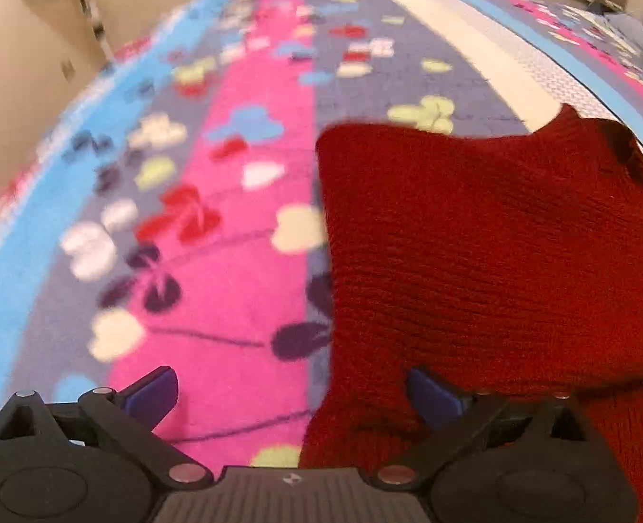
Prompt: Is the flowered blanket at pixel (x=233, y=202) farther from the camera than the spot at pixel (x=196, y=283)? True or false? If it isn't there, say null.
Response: True

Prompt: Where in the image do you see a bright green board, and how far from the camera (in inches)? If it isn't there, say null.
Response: null

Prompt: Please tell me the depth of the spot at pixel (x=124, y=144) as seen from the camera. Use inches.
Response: About 12.3 inches from the camera.

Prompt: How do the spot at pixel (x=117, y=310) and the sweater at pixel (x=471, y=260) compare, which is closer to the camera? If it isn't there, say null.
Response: The sweater at pixel (x=471, y=260), I think.

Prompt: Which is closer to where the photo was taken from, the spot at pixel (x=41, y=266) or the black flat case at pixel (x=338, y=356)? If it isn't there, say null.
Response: null

